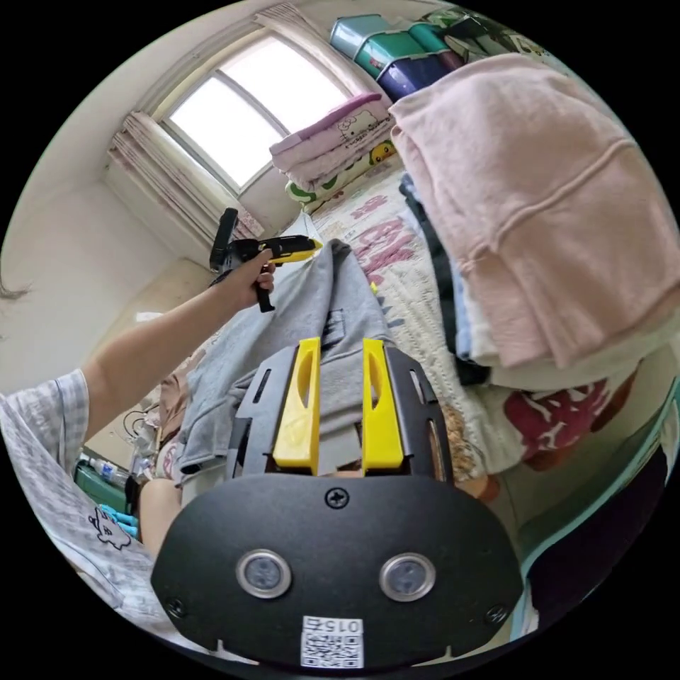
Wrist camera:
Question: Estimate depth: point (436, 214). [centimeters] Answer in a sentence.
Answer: I'd estimate 15.2 cm.

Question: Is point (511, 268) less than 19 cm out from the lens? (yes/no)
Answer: Yes.

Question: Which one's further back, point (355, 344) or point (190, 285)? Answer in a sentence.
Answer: Point (190, 285) is further away.

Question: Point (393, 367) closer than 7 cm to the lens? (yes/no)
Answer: No.

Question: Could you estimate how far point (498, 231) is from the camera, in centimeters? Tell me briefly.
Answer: 8.2 cm, roughly.

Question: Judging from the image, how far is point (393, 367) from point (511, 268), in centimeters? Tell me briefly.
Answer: Close to 9.6 cm.

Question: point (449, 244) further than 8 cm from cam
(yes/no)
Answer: Yes.

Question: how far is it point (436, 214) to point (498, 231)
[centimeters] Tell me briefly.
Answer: ~9.1 cm

